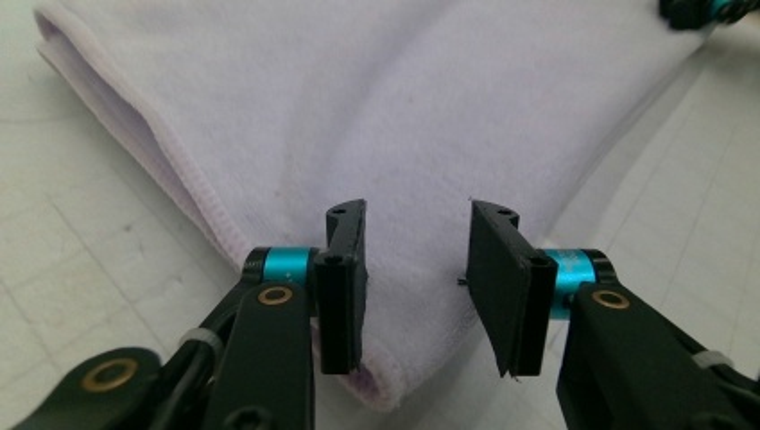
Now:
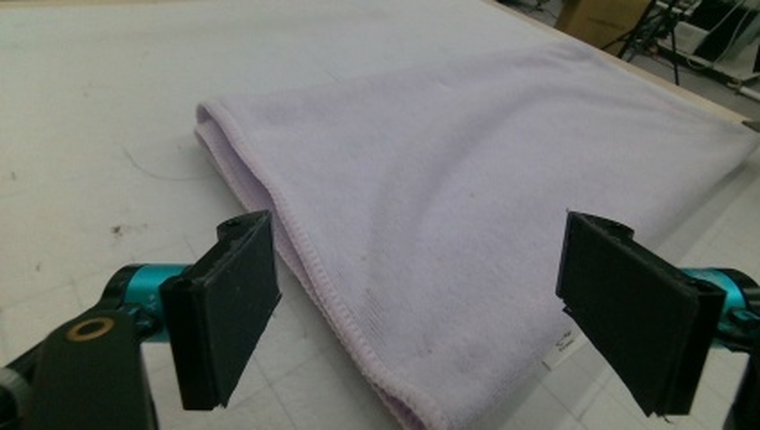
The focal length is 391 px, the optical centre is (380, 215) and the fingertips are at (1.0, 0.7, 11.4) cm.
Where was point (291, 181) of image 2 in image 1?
[177, 104]
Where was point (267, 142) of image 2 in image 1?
[142, 56]
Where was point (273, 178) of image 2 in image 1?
[149, 100]
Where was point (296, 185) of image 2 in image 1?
[185, 108]
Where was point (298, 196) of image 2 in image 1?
[187, 122]
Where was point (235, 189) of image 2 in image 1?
[107, 124]
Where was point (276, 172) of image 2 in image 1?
[155, 94]
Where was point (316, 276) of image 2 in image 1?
[216, 220]
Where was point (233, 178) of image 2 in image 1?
[102, 110]
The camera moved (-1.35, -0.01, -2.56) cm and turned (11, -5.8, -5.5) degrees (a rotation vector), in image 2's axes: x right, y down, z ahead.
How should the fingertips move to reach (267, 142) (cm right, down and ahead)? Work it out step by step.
In image 1: (142, 56)
Lens distortion: small
Corrected for the turn = (142, 56) rotated by (-11, 5.8, 5.5) degrees = (216, 126)
Parallax in x = 216 − 267 = -51 px
Pixels from centre = 216 − 380 = -164 px
Depth = (focal length × move right − pixels from centre × move ahead) / parallax = (391 × (-1.35) − (-164) × (-2.56)) / (-51) = (-527.85 − 419.84) / (-51) = -947.69 / (-51) = 18.6 cm
Right of the camera = (x − centre x) × depth / focal length = (267 − 380) × 18.6 / 391 = -5.4 cm
Down from the camera = (y − centre y) × depth / focal length = (142 − 215) × 18.6 / 391 = -3.5 cm
Offset = (right, down, depth) − fingertips = (-5.4, -3.5, 18.6) − (1.0, 0.7, 11.4) = (-6.4, -4.2, 7.2) cm
Between the fingers? no
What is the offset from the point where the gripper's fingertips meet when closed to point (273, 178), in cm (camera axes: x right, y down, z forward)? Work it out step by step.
In image 1: (149, 100)
Lens distortion: small
Corrected for the turn = (149, 100) rotated by (-11, 5.8, 5.5) degrees = (215, 164)
Parallax in x = 215 − 273 = -58 px
Pixels from centre = 215 − 380 = -165 px
Depth = (focal length × move right − pixels from centre × move ahead) / parallax = (391 × (-1.35) − (-165) × (-2.56)) / (-58) = (-527.85 − 422.4) / (-58) = -950.25 / (-58) = 16.4 cm
Right of the camera = (x − centre x) × depth / focal length = (273 − 380) × 16.4 / 391 = -4.5 cm
Down from the camera = (y − centre y) × depth / focal length = (178 − 215) × 16.4 / 391 = -1.6 cm
Offset = (right, down, depth) − fingertips = (-4.5, -1.6, 16.4) − (1.0, 0.7, 11.4) = (-5.5, -2.3, 5.0) cm
Between the fingers? no
